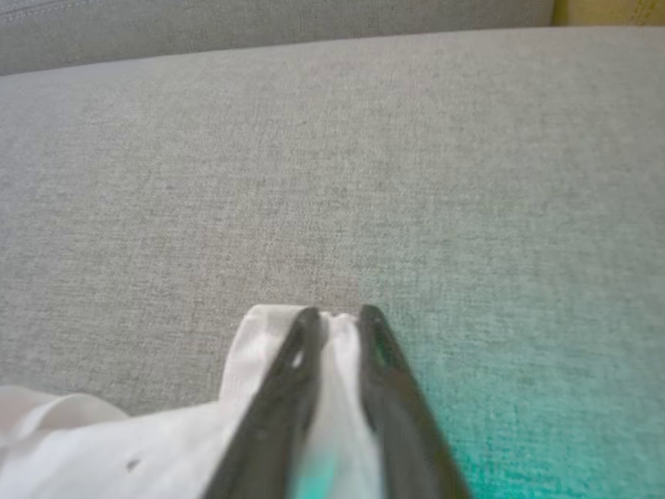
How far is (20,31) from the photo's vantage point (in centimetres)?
34.6

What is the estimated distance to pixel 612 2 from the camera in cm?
28.7

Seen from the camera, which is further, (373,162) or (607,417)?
(373,162)

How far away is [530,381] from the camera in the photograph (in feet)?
0.304

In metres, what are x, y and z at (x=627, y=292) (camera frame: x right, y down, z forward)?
(0.078, 0.011, 0.101)

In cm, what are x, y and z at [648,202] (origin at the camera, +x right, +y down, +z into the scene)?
(9.3, -1.4, 11.4)

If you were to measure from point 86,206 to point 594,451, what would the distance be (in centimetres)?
18.0

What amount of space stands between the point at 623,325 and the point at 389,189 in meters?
0.076

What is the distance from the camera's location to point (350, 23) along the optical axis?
1.027ft

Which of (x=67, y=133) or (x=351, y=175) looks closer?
(x=351, y=175)

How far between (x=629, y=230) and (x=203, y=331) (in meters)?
0.127

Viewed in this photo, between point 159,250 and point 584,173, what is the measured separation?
14.0 centimetres

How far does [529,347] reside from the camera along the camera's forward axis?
9.7 cm

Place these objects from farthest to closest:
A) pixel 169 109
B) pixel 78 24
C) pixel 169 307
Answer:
pixel 78 24
pixel 169 109
pixel 169 307

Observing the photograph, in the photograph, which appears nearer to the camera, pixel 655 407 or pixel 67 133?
pixel 655 407

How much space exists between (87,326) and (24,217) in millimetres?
66

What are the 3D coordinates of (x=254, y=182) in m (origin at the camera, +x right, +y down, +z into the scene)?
(-0.028, -0.024, 0.142)

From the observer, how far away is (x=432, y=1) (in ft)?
0.989

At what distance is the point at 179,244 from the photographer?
5.18 inches

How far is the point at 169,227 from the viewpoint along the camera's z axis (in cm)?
13.7

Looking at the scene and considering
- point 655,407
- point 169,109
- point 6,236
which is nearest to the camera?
point 655,407

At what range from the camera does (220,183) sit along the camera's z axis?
0.144m
